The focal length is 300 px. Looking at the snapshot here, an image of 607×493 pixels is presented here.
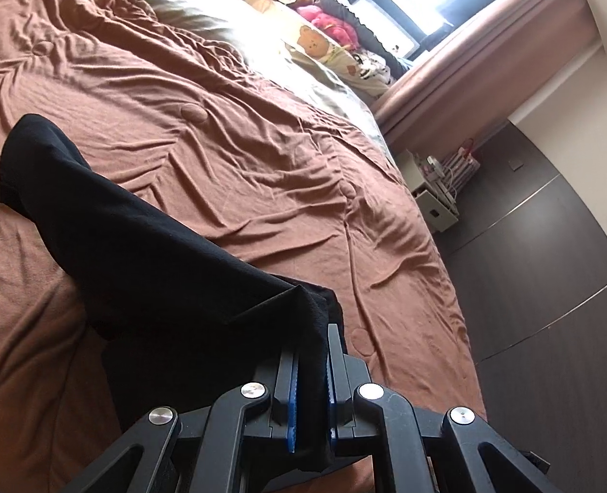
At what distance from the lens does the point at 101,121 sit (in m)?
0.363

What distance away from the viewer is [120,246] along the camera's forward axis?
0.120 metres

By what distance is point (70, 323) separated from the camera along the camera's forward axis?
0.674 feet

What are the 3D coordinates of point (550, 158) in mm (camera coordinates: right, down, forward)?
(1447, -532, 1246)

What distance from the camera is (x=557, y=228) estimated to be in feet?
3.712

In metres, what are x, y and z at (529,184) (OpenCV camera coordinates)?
(1.310, -0.371, 1.339)

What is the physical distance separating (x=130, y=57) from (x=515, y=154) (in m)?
1.976

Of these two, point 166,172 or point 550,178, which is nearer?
point 166,172

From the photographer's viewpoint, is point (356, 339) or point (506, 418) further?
point (506, 418)

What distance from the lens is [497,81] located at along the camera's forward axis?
1298 millimetres

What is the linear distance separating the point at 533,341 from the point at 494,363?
0.236 metres

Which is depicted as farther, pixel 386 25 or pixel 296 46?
pixel 386 25

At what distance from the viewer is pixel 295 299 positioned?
11.3 cm

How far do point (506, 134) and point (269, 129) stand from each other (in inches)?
70.08

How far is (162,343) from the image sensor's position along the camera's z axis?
5.93 inches

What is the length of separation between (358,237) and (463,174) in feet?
4.605

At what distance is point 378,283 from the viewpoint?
57.2 centimetres

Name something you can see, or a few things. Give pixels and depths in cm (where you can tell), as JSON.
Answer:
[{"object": "cloth", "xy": [136, 248], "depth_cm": 12.0}, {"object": "dark wardrobe wall", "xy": [572, 331]}, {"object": "cover", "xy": [209, 137], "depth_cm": 50.7}, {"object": "small white nightstand", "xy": [436, 190], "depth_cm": 156.1}]
